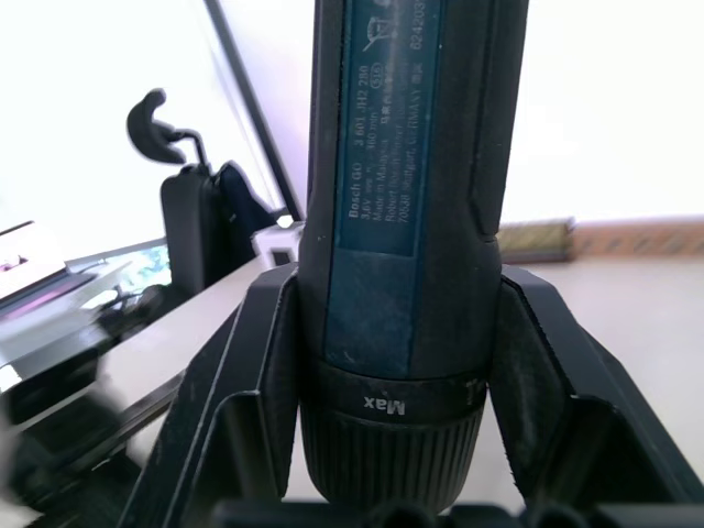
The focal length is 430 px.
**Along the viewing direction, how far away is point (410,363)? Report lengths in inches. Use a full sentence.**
Point (410,363) sits 2.9 in from the camera.

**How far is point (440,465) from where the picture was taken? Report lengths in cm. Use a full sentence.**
From the viewpoint of this photo, point (440,465) is 8.0 cm away.

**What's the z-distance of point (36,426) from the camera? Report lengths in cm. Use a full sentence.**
The estimated depth of point (36,426) from the camera is 17.2 cm.

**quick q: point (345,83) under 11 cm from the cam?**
Yes

